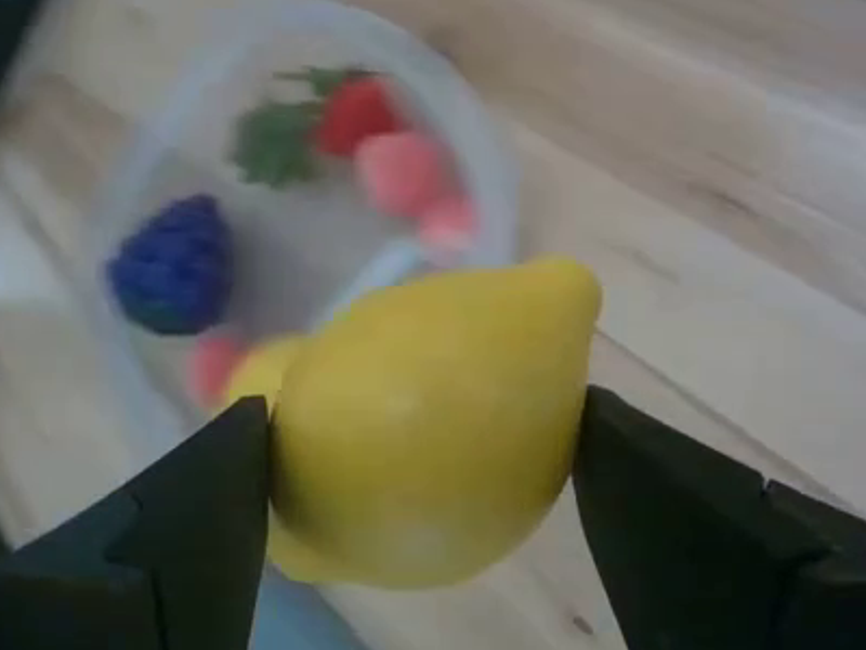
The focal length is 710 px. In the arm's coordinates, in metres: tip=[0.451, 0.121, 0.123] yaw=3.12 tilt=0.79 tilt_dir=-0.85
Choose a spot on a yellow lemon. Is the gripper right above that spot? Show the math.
Yellow lemon: pixel (429, 425)
Going straight down, the gripper lands at: (422, 419)
Error right in the image ~ 0.012 m
Error up in the image ~ -0.002 m
Image right, in the arm's axes = (cos(yaw), sin(yaw)) = (cos(3.12), sin(3.12)) = (-1.000, 0.022)
Image up, in the arm's axes = (-sin(yaw), cos(yaw)) = (-0.022, -1.000)
Move = error right * image right + error up * image up = 0.012 * (-1.000, 0.022) + (-0.002) * (-0.022, -1.000) = (-0.012, 0.002) m
Target = tip + move = (0.451, 0.121) + (-0.012, 0.002) = (0.439, 0.123) m
Length of the move = sqrt((-0.012)**2 + 0.002**2) = 0.012 m
Lined up (within 0.02 m)? 0.012 < 0.02, so yes
